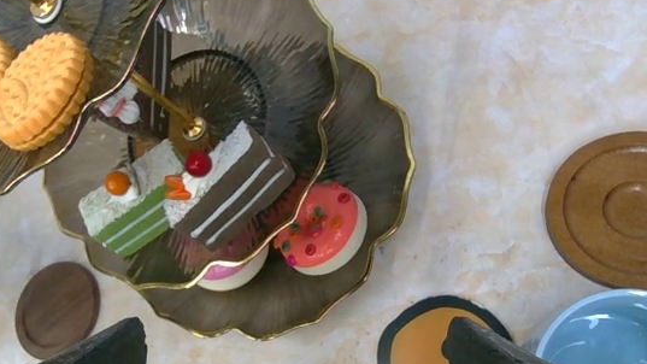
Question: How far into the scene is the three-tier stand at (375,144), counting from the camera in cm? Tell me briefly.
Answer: It's 39 centimetres away.

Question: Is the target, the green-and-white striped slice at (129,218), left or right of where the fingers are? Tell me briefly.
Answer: For the green-and-white striped slice at (129,218), it's left.

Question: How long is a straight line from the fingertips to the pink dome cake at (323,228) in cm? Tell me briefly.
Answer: Distance is 22 centimetres.

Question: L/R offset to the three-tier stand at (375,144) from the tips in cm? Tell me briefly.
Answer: 5 centimetres right to line up with the three-tier stand at (375,144).

